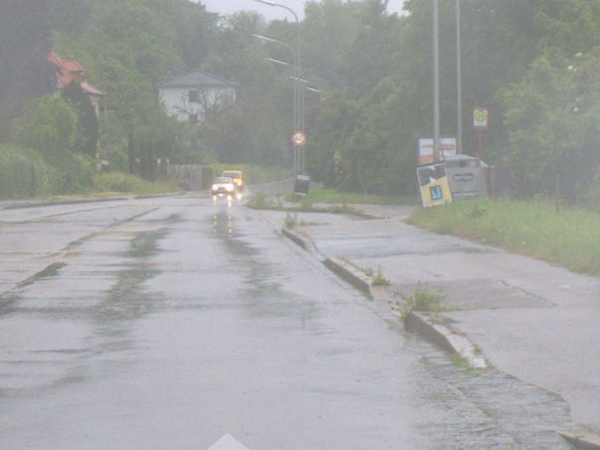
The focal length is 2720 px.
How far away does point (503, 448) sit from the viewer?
1383 cm

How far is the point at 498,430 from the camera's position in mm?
15018

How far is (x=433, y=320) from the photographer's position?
78.7 ft

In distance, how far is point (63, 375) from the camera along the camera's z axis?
18.4 meters

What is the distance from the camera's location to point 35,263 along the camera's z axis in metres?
37.8

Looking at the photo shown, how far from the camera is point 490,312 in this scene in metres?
23.9
